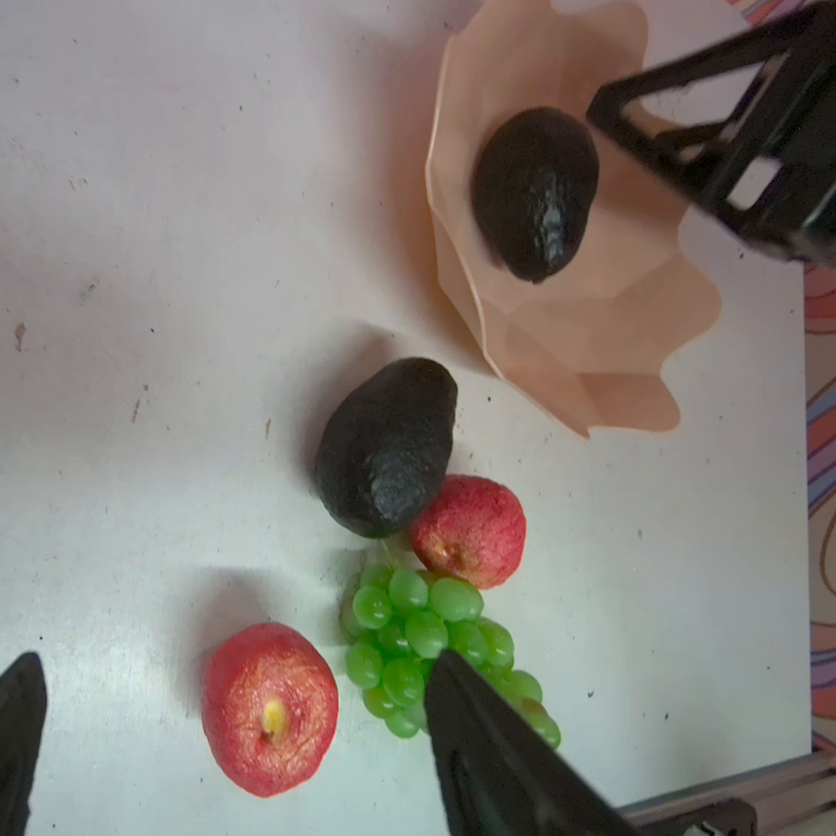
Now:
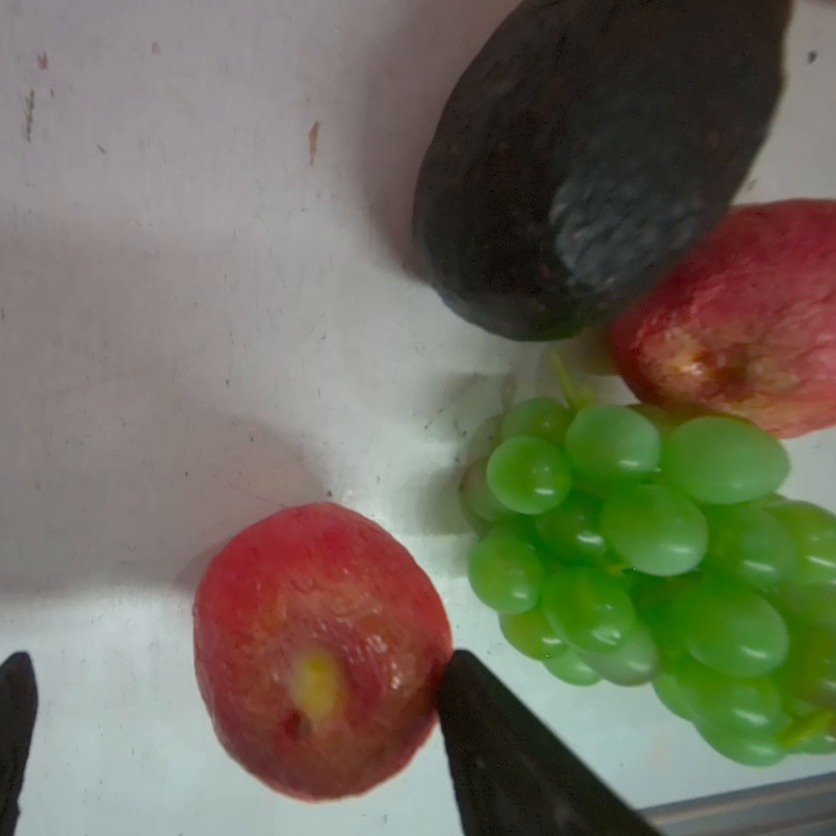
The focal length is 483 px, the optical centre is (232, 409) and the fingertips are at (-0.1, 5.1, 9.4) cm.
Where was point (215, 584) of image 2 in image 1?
[221, 661]
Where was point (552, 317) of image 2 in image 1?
[376, 530]
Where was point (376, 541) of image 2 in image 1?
[302, 641]
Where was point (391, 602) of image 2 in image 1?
[312, 674]
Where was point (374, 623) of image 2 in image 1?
[302, 680]
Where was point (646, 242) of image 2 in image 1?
[407, 504]
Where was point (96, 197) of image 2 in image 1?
[162, 450]
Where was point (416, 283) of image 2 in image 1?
[316, 499]
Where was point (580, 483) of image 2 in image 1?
[395, 611]
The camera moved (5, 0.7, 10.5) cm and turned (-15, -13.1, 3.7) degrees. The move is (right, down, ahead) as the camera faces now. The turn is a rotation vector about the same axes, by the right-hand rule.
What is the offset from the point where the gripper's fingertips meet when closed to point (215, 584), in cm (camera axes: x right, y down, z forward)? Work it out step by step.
Same point in image 1: (221, 661)
Lens distortion: small
With the camera's turn undone = (221, 661) rotated by (15, 13.1, -3.7) degrees = (341, 517)
Disparity in x = 341 - 215 = 126 px
Pixels from centre = 341 - 232 = 109 px
Depth = (focal length * move right - pixels from centre * move ahead) / disparity = (483 * 5 - 109 * 10.5) / 126 = (2415 - 1144.5) / 126 = 1270.5 / 126 = 10.1 cm
Right of the camera: about -0.3 cm
Down from the camera: about 3.4 cm
From the fingertips = (right, down, depth) - fingertips = (-0.3, 3.4, 10.1) - (-0.1, 5.1, 9.4) = (-0.2, -1.7, 0.7) cm
Between the fingers? maybe
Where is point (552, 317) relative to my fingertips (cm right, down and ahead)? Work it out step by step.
Same point in image 1: (376, 530)
Lens distortion: small, but non-square pixels can throw off triangulation
Depth by eye: about 9.7 cm
Right of the camera = (x - centre x) * depth / focal length = (552 - 232) * 9.7 / 483 = 6.4 cm
Down from the camera = (y - centre y) * depth / focal length = (317 - 409) * 9.7 / 483 = -1.8 cm
From the fingertips = (right, down, depth) - fingertips = (6.4, -1.8, 9.7) - (-0.1, 5.1, 9.4) = (6.5, -6.9, 0.3) cm
Between the fingers? no
